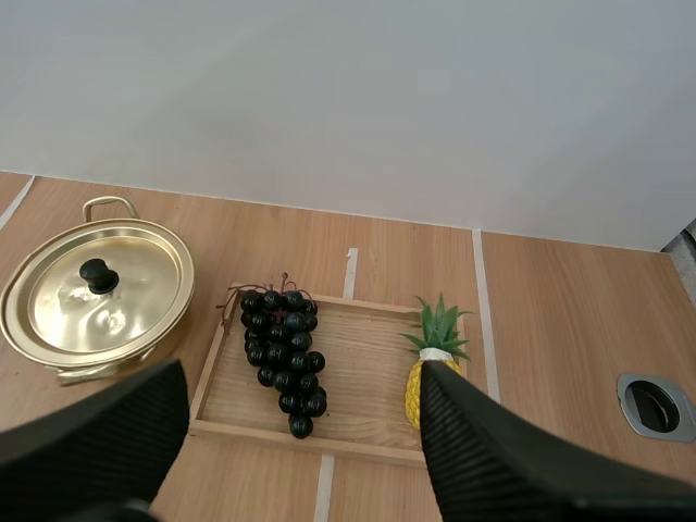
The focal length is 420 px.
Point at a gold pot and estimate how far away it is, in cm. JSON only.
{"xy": [90, 301], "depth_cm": 38.6}
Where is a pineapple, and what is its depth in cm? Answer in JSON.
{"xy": [438, 345], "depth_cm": 40.1}
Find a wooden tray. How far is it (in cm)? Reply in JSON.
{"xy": [363, 424], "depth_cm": 40.4}
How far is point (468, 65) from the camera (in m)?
0.39
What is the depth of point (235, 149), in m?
0.51
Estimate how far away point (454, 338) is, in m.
0.42
